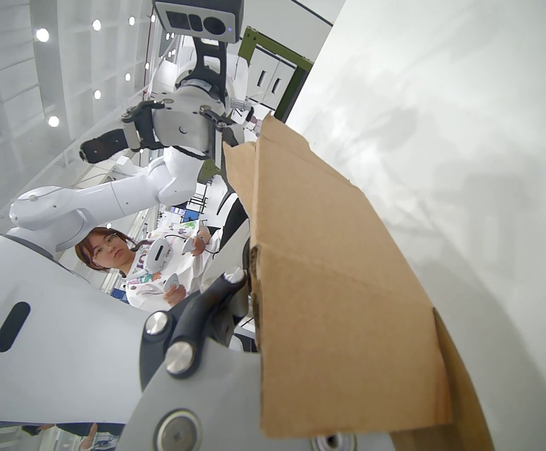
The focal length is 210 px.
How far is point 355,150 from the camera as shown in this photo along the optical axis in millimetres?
278

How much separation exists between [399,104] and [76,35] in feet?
18.259

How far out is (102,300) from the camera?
370mm

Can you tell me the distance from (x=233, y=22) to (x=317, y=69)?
36.4cm

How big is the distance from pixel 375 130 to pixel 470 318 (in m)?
0.217

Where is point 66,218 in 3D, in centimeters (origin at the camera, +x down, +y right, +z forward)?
(1.8, -44.1, 41.5)

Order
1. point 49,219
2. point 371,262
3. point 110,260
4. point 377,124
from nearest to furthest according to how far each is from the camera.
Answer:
1. point 371,262
2. point 377,124
3. point 49,219
4. point 110,260

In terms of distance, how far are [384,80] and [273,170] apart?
0.262 metres

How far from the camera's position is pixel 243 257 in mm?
93

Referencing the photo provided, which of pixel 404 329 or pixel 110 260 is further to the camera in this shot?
pixel 110 260

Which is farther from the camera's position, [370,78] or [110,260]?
[110,260]

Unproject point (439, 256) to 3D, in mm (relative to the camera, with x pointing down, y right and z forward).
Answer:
(37, 136, 155)

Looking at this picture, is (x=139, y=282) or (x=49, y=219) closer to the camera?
(x=49, y=219)

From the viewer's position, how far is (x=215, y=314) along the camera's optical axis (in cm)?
7.0

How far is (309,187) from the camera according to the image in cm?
9.5

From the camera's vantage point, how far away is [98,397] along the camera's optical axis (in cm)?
29.2

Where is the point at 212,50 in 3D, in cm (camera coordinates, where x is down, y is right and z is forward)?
(-16.9, -6.0, 20.9)

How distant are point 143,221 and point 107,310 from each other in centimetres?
473.9

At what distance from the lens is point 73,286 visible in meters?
0.336

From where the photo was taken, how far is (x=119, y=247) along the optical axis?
0.834 meters

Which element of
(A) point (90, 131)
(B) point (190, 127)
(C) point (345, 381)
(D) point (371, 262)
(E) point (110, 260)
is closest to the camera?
(C) point (345, 381)

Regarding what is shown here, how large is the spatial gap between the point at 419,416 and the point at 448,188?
17.1cm

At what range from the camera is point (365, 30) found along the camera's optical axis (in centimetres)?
30.7
